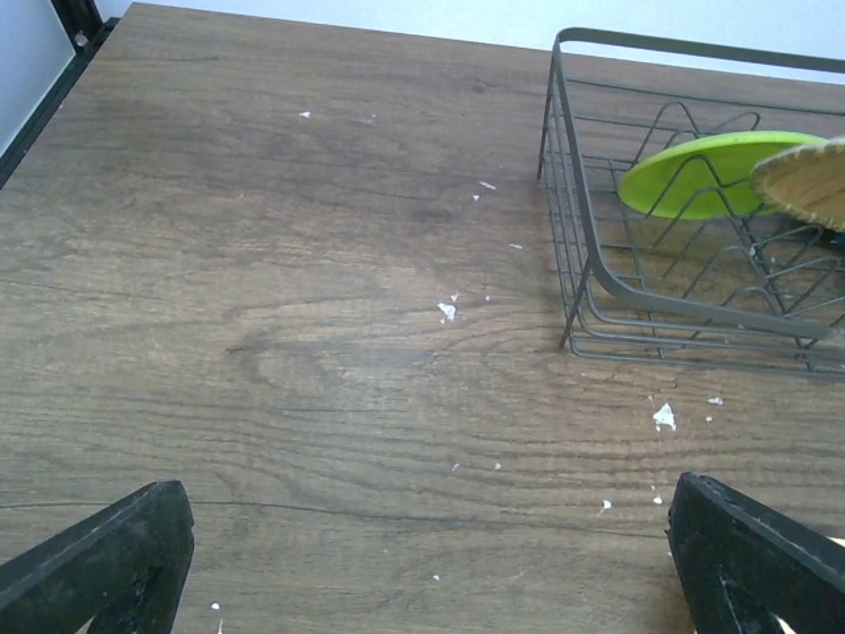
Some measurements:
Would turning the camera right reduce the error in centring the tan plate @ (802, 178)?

yes

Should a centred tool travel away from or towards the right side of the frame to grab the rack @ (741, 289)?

towards

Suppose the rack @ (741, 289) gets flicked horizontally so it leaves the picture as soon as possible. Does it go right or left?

right

